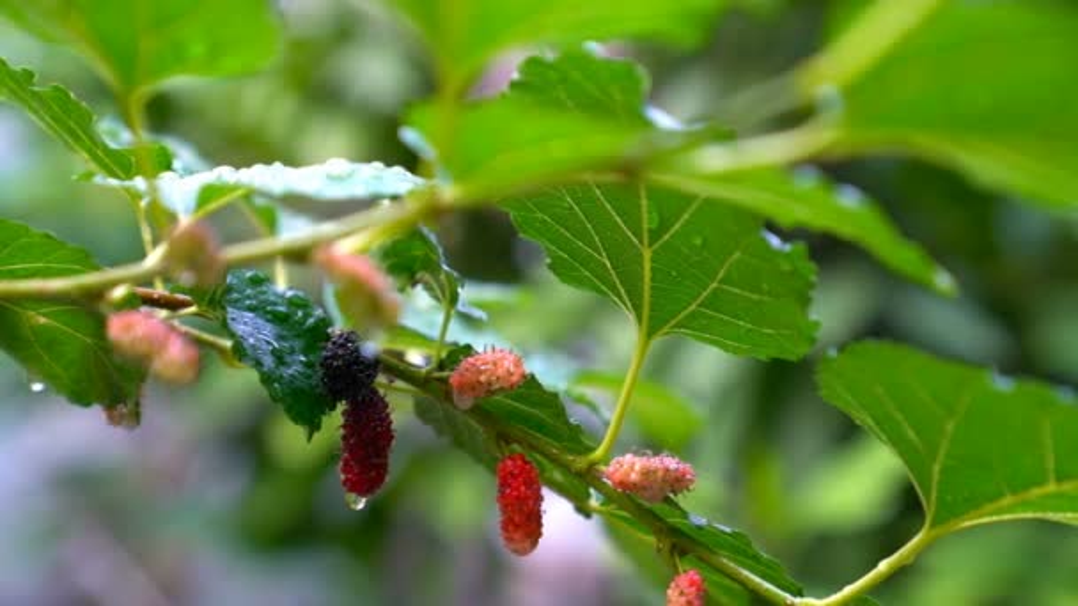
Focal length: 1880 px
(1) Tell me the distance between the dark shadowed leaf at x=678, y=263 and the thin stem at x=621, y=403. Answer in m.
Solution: Close to 0.032 meters.
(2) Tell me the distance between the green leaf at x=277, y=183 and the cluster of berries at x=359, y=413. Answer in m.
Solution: Close to 0.074 meters.
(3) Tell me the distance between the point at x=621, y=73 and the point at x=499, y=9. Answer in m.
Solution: Close to 0.072 meters.
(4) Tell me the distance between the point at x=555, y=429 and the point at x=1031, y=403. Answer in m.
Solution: Close to 0.102 meters.
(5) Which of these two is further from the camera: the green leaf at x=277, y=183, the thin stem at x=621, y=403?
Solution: The thin stem is deeper.
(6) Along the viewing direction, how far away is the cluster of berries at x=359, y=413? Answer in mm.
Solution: Maybe 403 millimeters.
